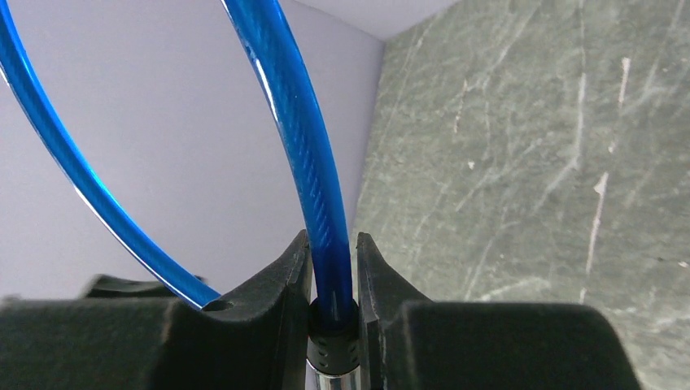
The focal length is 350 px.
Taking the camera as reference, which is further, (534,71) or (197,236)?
(197,236)

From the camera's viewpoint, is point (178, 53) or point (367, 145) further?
point (367, 145)

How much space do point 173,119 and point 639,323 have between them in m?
0.708

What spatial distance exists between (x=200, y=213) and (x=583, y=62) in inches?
25.32

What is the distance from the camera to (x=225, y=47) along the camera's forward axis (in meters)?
0.666

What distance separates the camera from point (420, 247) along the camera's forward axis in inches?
22.62

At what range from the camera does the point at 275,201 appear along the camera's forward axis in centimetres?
73.8

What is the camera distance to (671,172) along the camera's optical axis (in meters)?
0.294

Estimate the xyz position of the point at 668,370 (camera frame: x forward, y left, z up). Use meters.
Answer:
(0.278, -0.251, -0.140)

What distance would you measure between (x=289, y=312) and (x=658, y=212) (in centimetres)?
35.3

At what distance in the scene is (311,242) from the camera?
0.361 ft

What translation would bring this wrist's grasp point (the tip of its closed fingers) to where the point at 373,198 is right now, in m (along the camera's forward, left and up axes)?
(0.584, -0.051, 0.008)

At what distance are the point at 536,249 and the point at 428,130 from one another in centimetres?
28.0

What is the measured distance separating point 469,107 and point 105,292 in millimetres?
511

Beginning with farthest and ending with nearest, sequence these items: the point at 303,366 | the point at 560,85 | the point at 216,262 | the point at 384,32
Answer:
the point at 384,32
the point at 216,262
the point at 560,85
the point at 303,366

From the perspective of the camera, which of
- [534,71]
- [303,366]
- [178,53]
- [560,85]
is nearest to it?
[303,366]

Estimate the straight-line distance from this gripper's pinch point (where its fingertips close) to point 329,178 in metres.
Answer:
0.052

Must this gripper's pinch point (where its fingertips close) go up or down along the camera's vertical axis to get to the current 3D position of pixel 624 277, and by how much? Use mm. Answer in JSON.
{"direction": "down", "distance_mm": 57}

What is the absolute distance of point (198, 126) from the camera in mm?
659

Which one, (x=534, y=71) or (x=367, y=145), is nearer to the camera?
(x=534, y=71)

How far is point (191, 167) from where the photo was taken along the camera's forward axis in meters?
0.661

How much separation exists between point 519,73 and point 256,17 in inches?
17.52

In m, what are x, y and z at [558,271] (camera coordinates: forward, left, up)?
(0.367, -0.217, -0.082)

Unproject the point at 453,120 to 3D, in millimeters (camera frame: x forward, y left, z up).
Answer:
(547, -159, 113)

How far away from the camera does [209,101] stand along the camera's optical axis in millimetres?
663

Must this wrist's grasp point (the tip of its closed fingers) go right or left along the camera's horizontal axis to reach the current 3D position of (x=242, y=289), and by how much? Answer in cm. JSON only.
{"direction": "left", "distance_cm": 2.0}

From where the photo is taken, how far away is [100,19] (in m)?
0.576
